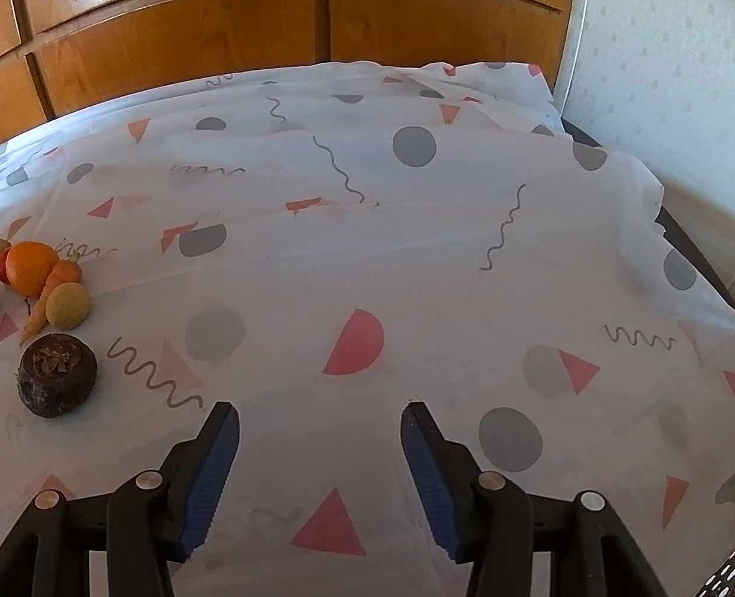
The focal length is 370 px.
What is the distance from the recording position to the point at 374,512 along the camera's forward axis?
0.386 ft

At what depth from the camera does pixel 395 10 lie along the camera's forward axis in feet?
1.189

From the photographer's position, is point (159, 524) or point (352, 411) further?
point (352, 411)

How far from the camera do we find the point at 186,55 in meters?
0.339

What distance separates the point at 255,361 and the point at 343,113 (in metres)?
0.251

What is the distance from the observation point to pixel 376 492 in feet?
0.404

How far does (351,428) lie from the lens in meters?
0.140

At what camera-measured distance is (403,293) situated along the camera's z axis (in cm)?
18.9

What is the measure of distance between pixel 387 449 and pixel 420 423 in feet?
0.134

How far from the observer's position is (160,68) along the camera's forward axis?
0.338 meters

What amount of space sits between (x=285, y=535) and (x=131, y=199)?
10.29 inches

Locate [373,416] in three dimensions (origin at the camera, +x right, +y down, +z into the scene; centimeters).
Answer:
(0.3, 4.8, 14.4)

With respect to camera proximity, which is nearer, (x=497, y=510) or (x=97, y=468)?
(x=497, y=510)

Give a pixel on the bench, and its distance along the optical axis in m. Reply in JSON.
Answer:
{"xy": [387, 266], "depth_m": 0.201}

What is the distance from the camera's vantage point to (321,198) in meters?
0.246

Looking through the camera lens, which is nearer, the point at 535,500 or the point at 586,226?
the point at 535,500

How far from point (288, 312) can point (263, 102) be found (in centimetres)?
23.7

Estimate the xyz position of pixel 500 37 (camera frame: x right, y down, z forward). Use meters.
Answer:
(0.209, -0.381, 0.408)
